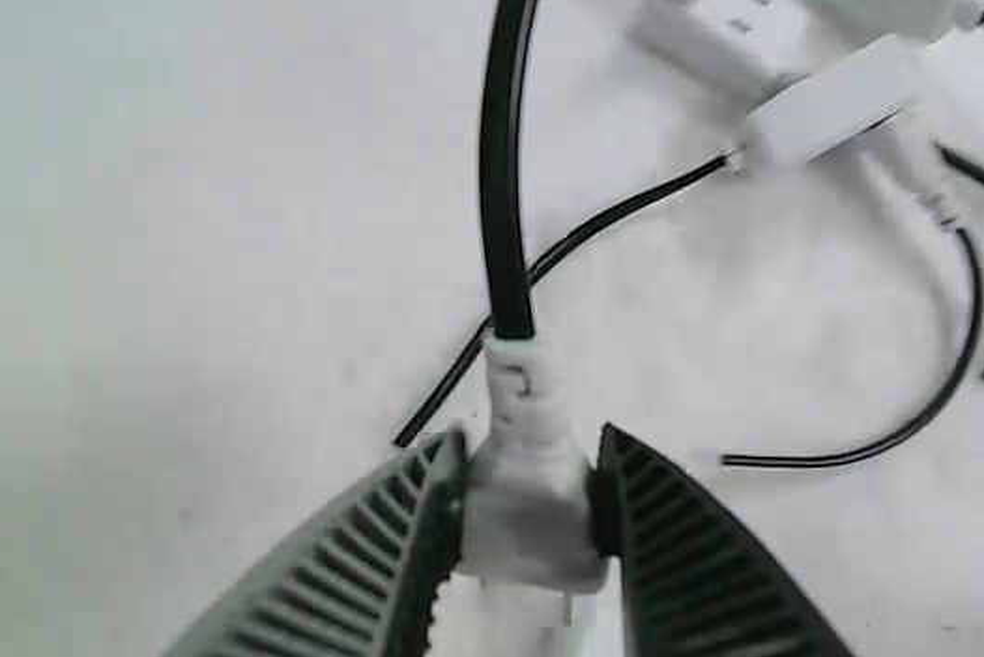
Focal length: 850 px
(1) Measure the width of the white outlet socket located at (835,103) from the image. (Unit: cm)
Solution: Around 2.0 cm
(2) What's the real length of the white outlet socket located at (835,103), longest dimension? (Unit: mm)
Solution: Around 52 mm
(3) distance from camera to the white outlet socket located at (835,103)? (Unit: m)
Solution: Around 0.229 m
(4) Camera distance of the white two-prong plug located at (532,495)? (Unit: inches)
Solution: Around 4.6 in
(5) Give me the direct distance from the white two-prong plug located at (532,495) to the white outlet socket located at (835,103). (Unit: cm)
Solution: Around 15.9 cm
